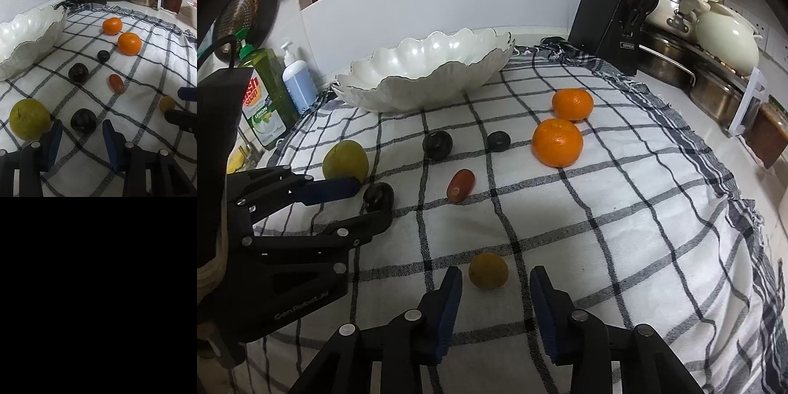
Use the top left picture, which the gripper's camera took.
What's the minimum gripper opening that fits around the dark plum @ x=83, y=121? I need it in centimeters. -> I'd say 2.9cm.
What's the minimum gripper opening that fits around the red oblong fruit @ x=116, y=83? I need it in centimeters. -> I'd say 2.0cm.
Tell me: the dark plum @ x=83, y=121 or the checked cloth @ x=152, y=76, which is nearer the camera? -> The dark plum, I think.
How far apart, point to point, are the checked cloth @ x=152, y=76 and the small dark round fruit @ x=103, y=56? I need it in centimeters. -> Roughly 8.5cm in a straight line.
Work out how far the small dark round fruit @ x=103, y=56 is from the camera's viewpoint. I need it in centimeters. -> Roughly 18.8cm.
